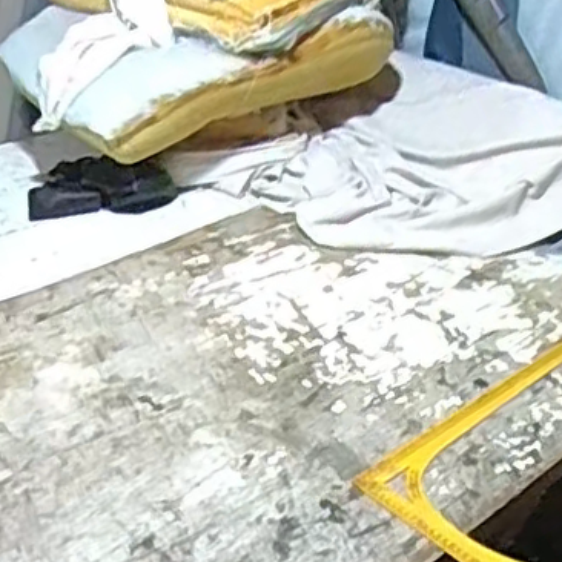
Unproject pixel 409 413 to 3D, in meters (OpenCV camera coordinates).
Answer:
(0.176, 0.182, 1.195)

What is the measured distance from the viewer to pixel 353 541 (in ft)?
3.259

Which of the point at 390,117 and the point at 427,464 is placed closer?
the point at 427,464

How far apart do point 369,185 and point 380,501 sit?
0.817m

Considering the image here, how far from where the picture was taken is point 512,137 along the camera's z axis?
5.631 ft

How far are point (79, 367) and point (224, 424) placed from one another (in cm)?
25.2

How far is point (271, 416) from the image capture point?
1.185m

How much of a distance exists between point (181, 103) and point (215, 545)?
856mm

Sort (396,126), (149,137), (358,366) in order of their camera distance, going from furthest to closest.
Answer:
1. (396,126)
2. (149,137)
3. (358,366)

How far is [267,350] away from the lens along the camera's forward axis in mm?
1328

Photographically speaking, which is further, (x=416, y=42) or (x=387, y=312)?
(x=416, y=42)

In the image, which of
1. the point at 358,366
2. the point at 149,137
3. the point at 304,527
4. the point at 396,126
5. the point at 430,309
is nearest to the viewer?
the point at 304,527

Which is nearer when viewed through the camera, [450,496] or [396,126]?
[450,496]

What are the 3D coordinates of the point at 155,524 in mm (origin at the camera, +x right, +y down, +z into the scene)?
(-147, 286, 1016)

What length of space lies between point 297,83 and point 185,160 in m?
0.261

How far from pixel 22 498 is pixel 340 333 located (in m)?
0.543

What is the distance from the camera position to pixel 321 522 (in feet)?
3.341

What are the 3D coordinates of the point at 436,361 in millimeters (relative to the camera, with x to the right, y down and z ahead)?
(232, 121, 1305)

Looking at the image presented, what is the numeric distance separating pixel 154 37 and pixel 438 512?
1105 millimetres

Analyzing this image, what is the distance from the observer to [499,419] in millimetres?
1183

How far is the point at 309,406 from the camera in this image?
1.204m

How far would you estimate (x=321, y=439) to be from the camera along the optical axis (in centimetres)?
114.1

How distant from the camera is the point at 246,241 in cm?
161.0
